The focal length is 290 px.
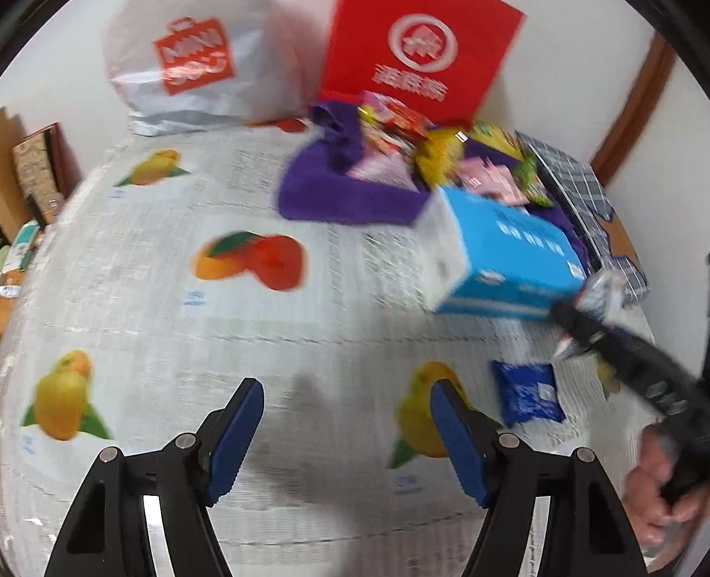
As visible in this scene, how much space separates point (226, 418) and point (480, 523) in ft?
0.537

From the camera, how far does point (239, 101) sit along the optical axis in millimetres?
276

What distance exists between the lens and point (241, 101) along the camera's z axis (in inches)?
10.92

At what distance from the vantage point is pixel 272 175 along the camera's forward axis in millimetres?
259

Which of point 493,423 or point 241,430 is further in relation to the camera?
point 493,423

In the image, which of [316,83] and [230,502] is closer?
[230,502]

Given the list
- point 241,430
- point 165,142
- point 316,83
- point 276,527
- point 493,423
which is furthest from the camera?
point 316,83

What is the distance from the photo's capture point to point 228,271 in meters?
0.186

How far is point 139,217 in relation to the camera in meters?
0.195

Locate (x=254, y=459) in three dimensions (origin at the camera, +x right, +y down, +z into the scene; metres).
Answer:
(-0.052, 0.087, 0.123)

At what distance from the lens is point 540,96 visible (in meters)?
0.403

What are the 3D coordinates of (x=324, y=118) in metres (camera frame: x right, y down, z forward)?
(-0.035, -0.211, 0.311)

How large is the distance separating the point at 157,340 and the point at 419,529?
0.631 ft

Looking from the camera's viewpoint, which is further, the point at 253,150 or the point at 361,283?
the point at 253,150

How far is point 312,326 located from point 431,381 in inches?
3.30

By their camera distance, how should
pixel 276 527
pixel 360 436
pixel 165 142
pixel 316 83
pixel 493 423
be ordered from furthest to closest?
pixel 316 83
pixel 165 142
pixel 493 423
pixel 360 436
pixel 276 527

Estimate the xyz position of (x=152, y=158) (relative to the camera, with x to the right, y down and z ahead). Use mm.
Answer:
(-228, -154, 245)

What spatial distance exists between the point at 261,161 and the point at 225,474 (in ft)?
0.929

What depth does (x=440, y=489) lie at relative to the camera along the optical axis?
0.430 ft

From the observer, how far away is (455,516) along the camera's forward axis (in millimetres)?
123

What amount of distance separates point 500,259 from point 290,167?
17.5 cm

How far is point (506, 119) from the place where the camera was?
45.9 cm

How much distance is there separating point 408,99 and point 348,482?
42.6 cm
